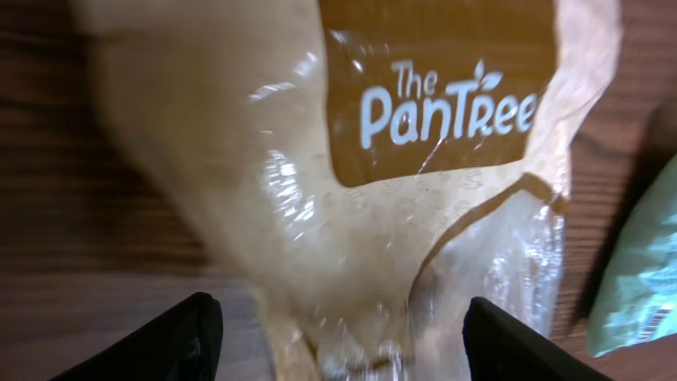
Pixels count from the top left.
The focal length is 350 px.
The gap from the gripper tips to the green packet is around 16.0 cm.
